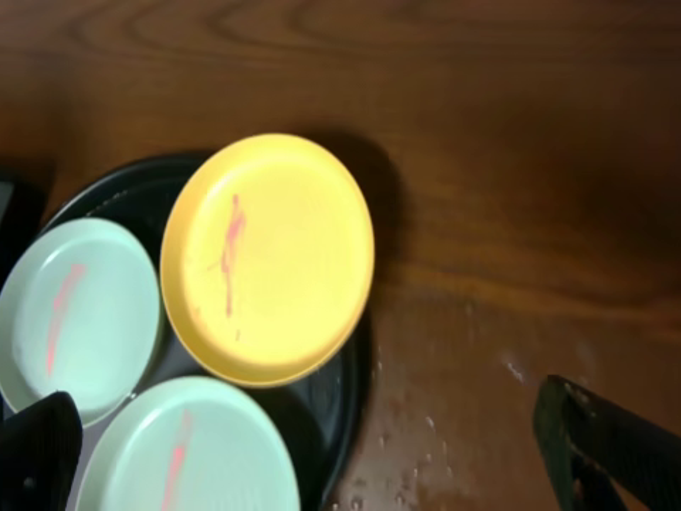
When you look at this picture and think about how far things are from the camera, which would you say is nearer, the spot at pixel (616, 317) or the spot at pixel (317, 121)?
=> From the camera's viewpoint, the closer of the spot at pixel (616, 317) and the spot at pixel (317, 121) is the spot at pixel (616, 317).
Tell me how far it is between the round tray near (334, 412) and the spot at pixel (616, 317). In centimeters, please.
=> From the round tray near (334, 412) to the spot at pixel (616, 317) it is 19.5 centimeters.
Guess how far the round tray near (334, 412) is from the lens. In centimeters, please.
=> From the viewpoint of this photo, the round tray near (334, 412) is 33.1 centimeters away.
